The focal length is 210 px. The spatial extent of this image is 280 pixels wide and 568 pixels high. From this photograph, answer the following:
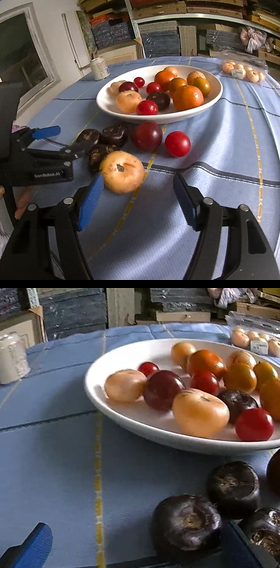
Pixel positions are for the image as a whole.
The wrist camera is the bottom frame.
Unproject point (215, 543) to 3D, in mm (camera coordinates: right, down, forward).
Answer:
(44, 64, 104)

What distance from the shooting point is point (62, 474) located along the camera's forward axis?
6.66 inches

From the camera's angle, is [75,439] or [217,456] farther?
[75,439]

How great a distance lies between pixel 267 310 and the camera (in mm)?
1074

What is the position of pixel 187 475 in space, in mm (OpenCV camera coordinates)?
(37, 37, 161)

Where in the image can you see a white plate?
[102,398]

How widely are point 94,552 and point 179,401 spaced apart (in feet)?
0.421

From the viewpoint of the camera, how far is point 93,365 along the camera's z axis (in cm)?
24.4

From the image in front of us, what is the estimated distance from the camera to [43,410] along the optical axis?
25.3 cm

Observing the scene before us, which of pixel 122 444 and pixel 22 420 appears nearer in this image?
pixel 122 444

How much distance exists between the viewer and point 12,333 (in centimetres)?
32.2

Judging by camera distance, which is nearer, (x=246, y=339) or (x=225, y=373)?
(x=225, y=373)

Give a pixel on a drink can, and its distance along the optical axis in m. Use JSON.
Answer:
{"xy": [10, 358], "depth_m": 0.317}

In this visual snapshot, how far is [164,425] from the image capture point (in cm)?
19.2

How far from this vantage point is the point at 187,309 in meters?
1.196

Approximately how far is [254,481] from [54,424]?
202mm

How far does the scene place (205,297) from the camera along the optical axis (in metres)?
1.157

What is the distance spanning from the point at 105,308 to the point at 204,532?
4.485ft

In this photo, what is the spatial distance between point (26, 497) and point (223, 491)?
0.497ft
